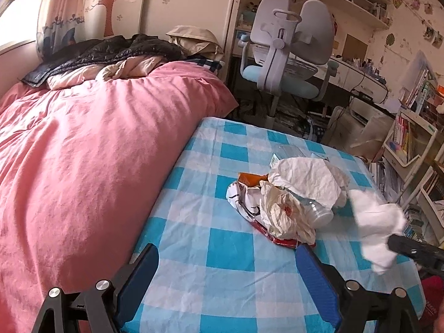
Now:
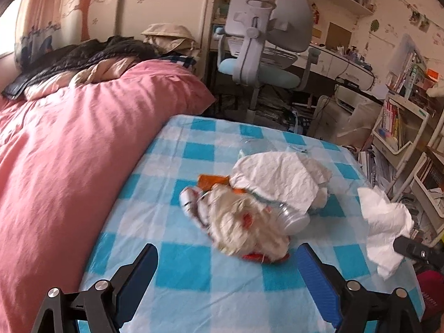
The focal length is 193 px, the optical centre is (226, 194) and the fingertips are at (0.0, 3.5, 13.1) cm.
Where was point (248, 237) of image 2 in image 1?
[292, 224]
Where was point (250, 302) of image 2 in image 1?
[286, 281]
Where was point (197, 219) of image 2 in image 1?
[244, 209]
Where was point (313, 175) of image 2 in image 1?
[336, 179]
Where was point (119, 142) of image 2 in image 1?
[163, 137]
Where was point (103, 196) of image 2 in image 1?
[151, 185]
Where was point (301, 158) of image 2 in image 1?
[326, 164]
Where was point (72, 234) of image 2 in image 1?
[124, 217]
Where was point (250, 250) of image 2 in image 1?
[293, 234]
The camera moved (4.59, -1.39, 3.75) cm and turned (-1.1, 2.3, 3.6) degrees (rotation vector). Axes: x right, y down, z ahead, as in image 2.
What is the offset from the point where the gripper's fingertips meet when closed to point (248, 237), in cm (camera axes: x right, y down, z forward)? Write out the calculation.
Match in image 1: (292, 224)
Lens distortion: too large to triangulate
Estimated depth ≈ 16.4 cm
Right of the camera = (x - centre x) * depth / focal length = (248 - 226) * 16.4 / 193 = 1.9 cm
Down from the camera = (y - centre y) * depth / focal length = (237 - 194) * 16.4 / 193 = 3.7 cm
Offset = (right, down, depth) - fingertips = (1.9, 3.7, 16.4) - (0.0, 3.5, 13.1) = (1.9, 0.2, 3.3) cm
Would the fingertips close on that exact spot? no
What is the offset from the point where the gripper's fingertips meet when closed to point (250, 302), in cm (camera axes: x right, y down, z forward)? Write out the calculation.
Match in image 1: (286, 281)
Lens distortion: too large to triangulate
Estimated depth ≈ 17.2 cm
Right of the camera ≈ 2.5 cm
Down from the camera ≈ 10.9 cm
Offset = (right, down, depth) - fingertips = (2.5, 10.9, 17.2) - (0.0, 3.5, 13.1) = (2.5, 7.4, 4.1) cm
Would the fingertips close on that exact spot? no
